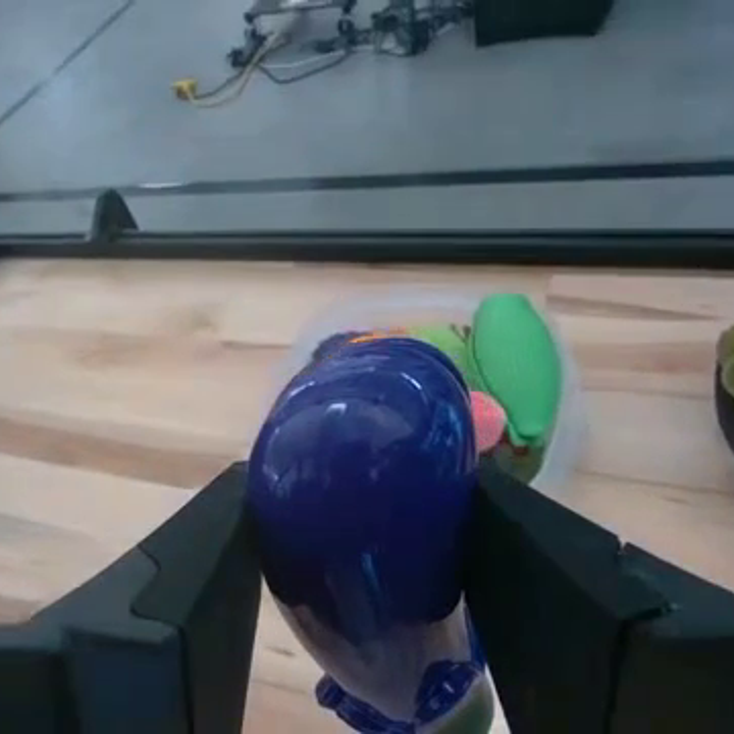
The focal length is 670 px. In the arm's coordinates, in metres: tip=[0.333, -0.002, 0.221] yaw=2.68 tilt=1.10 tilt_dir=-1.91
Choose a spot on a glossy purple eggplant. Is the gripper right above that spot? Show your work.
Glossy purple eggplant: at (368, 516)
Where the gripper would land: (358, 483)
Offset right in the picture ≈ 0.002 m
Offset up in the picture ≈ -0.016 m
Picture right, in the arm's axes = (cos(yaw), sin(yaw)) = (cos(2.68), sin(2.68)) = (-0.895, 0.445)
Picture up, in the arm's axes = (-sin(yaw), cos(yaw)) = (-0.445, -0.895)
Move = offset right * picture right + offset up * picture up = 0.002 * (-0.895, 0.445) + (-0.016) * (-0.445, -0.895) = (0.005, 0.015) m
Goal = tip + move = (0.333, -0.002) + (0.005, 0.015) = (0.338, 0.013) m
Length of the move = sqrt(0.005^2 + 0.015^2) = 0.016 m
Lined up (within 0.02 m)? 0.016 < 0.02, so yes
